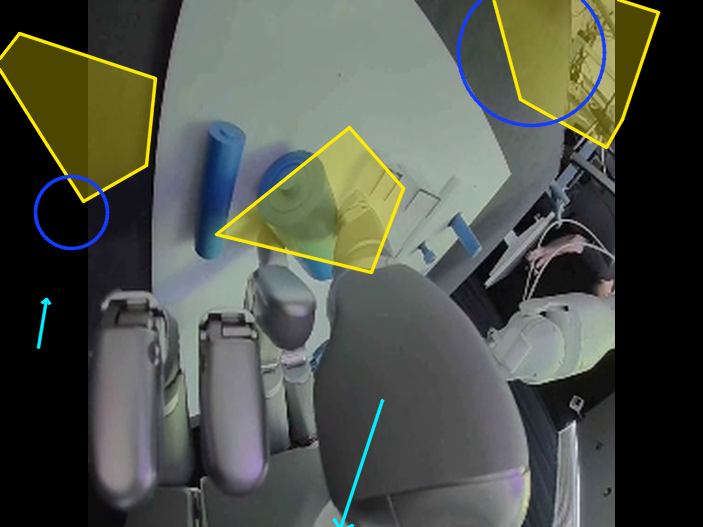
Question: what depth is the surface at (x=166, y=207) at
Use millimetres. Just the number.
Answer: 91

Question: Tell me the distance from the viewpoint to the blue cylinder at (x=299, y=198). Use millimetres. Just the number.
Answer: 110

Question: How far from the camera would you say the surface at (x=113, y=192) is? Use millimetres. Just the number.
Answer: 72

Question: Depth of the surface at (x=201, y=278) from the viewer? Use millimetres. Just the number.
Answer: 131

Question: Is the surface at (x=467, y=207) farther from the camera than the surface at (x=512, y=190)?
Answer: No.

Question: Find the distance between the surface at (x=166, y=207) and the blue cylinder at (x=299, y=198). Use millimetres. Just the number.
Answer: 60

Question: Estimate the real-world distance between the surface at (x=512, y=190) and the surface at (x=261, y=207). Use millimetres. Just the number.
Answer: 442

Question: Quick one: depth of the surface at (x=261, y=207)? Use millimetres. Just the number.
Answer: 112

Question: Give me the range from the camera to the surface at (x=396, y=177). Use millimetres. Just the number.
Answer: 154

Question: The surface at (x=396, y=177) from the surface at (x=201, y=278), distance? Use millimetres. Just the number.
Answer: 127

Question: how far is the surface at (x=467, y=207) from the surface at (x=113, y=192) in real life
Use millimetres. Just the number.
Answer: 334

